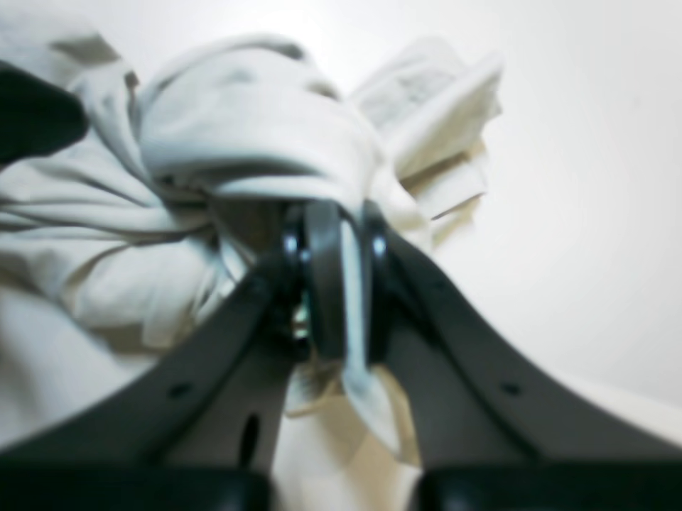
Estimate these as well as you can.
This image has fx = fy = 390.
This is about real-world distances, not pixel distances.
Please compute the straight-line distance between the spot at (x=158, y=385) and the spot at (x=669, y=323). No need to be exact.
Straight line: 30 centimeters.
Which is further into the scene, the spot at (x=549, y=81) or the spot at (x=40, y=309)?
The spot at (x=549, y=81), I'd say.
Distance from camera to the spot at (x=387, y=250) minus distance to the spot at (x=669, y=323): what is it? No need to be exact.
-14 centimeters, approximately.
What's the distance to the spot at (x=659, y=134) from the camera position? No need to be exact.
24 centimeters or so.
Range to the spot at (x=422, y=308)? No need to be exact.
It's roughly 8 centimeters from the lens.
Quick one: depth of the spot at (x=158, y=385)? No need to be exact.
The camera is 6 centimeters from the spot at (x=158, y=385).
